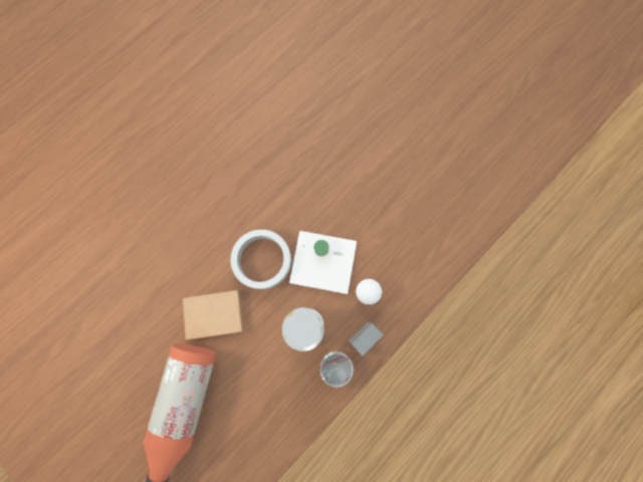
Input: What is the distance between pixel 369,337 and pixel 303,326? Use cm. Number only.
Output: 11.7
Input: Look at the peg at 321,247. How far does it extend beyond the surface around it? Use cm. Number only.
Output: 1.8
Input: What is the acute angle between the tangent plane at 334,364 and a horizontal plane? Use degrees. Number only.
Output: 0
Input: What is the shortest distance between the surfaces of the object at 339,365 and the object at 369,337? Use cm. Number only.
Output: 1.7
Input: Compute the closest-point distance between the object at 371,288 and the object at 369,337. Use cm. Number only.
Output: 2.8
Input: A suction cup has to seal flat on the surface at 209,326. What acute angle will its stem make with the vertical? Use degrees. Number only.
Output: 0
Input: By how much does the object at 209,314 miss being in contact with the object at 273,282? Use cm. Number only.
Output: 1.4
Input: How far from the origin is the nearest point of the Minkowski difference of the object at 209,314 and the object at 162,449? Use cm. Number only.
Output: 0.7
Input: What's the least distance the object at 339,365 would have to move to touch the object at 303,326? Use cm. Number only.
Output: 2.8
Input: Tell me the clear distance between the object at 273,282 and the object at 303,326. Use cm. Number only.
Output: 5.5
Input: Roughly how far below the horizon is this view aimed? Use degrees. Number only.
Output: 79
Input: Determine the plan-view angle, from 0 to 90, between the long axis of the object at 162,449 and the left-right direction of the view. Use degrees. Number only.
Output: 77
